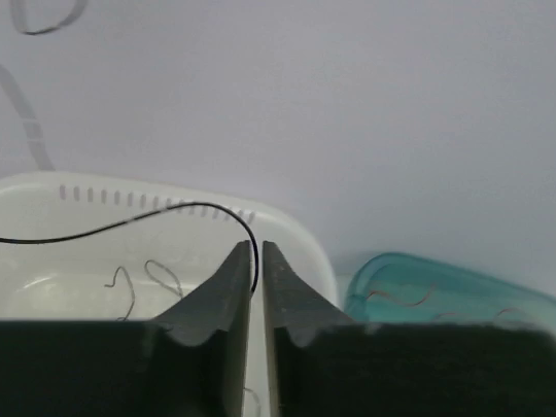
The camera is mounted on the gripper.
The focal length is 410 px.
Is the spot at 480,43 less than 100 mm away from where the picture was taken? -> no
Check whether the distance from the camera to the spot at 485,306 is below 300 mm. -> no
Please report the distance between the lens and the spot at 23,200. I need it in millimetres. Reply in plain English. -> It's 346 mm away.
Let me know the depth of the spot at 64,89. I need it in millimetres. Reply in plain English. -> It's about 289 mm away.
